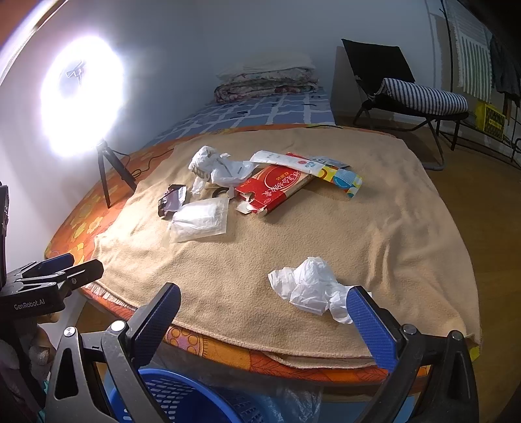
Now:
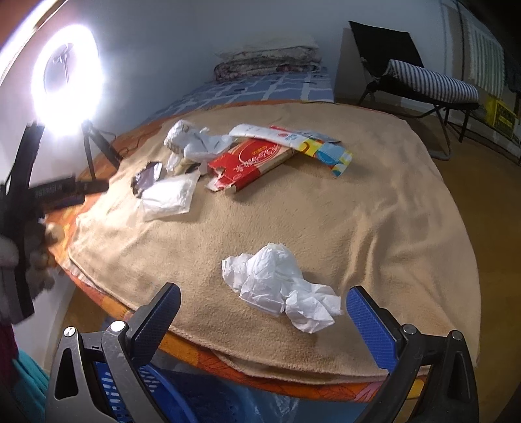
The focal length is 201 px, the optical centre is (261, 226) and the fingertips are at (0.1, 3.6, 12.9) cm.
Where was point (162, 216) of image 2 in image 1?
[198, 237]
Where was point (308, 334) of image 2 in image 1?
[347, 325]
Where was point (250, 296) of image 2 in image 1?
[299, 300]
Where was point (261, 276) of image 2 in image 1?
[309, 282]
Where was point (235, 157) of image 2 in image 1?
[261, 183]
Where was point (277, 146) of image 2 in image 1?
[297, 172]
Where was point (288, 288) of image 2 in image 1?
[329, 291]
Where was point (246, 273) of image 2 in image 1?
[294, 281]
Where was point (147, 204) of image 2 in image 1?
[180, 226]
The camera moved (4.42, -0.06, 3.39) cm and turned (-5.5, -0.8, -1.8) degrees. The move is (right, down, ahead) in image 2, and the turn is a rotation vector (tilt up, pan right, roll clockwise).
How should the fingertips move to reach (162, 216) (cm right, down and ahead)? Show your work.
Match in image 1: (198, 237)
Lens distortion: too large to triangulate
Depth ≈ 24.7 cm
Right of the camera ≈ -13.4 cm
Down from the camera ≈ -1.4 cm
Offset = (right, down, depth) − fingertips = (-13.4, -1.4, 24.7) − (0.1, 3.6, 12.9) = (-13.5, -5.0, 11.8) cm
Between the fingers? no
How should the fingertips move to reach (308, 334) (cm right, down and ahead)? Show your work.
Match in image 1: (347, 325)
Lens distortion: too large to triangulate
Depth ≈ 14.1 cm
Right of the camera ≈ 3.7 cm
Down from the camera ≈ 8.6 cm
Offset = (right, down, depth) − fingertips = (3.7, 8.6, 14.1) − (0.1, 3.6, 12.9) = (3.6, 5.0, 1.2) cm
Between the fingers? no
